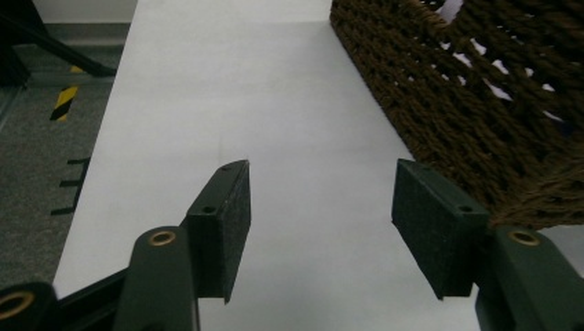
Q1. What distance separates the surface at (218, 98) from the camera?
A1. 0.220 metres.

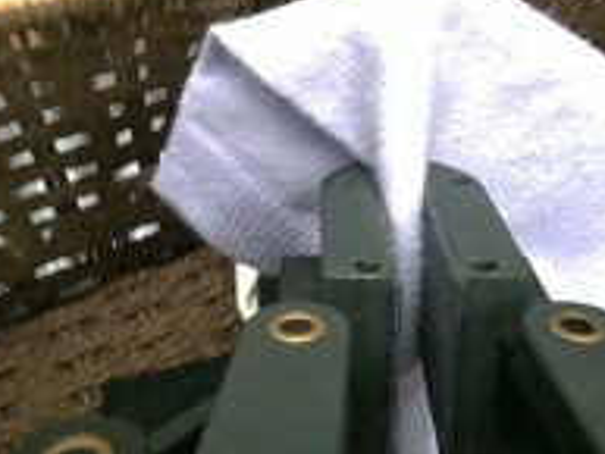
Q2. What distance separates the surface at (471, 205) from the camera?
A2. 0.091 metres.

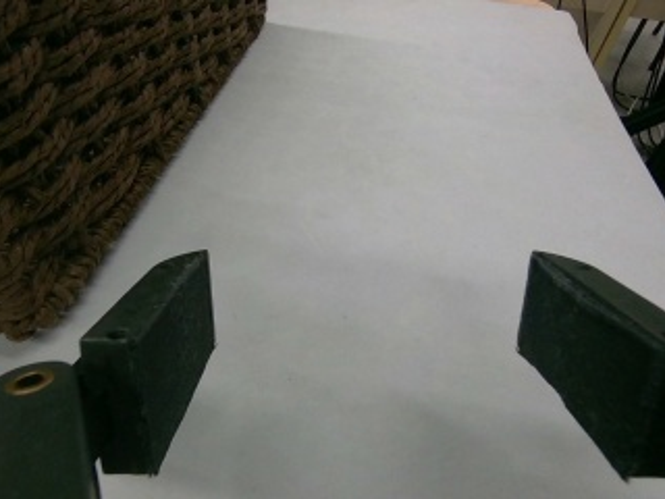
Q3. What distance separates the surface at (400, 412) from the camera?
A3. 0.124 metres.

